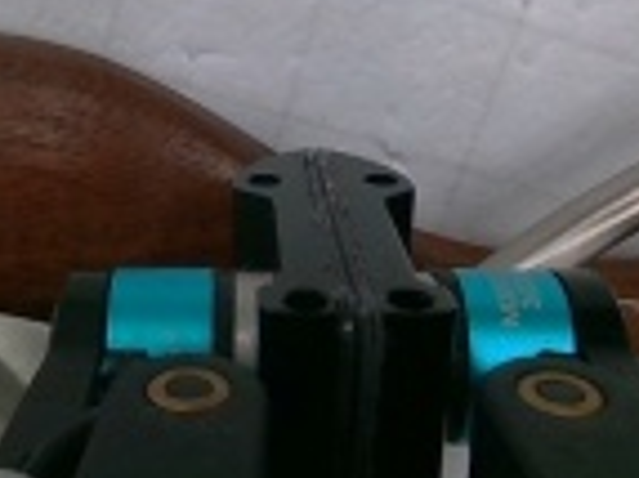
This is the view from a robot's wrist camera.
The spot at (516, 390) lies at roughly 2.8 inches from the camera.
The nearer to the camera, of the spot at (560, 440) and the spot at (15, 252), is the spot at (560, 440).
The distance between the lens and the spot at (382, 319) is 3.0 inches.
A string stretched from the spot at (15, 252) to the spot at (516, 390) would measure 2.6 inches.
Between the spot at (569, 73) and the spot at (489, 310), the one that lies farther from the camera is the spot at (569, 73).
Measured from the camera, the spot at (274, 310) is 3.0 inches away.
